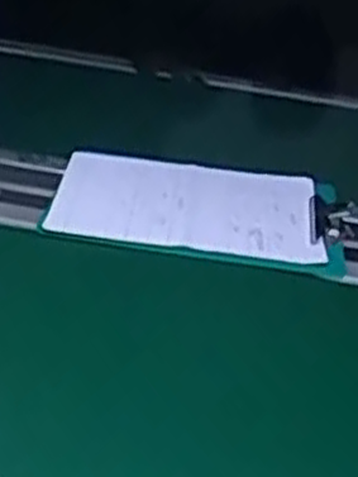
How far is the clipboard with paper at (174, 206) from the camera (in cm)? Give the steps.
Endpoints: (51, 202), (343, 248)
Physical size ≈ 33.8 cm
Size in pixels = √((343 - 51)² + (248 - 202)²) = 296 px
Focal length ≈ 900 px
Distance = focal length × physical size / size in pixels = 900 × 33.8 / 296 = 102.8 cm
